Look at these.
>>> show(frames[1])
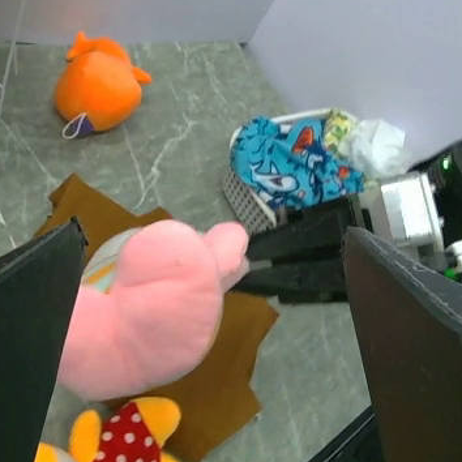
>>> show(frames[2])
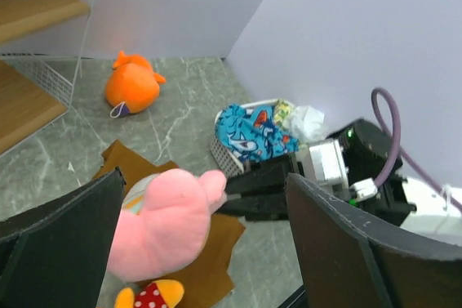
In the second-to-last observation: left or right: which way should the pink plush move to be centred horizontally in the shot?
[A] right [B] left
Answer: [A] right
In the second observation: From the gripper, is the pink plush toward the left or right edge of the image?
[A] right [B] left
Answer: [B] left
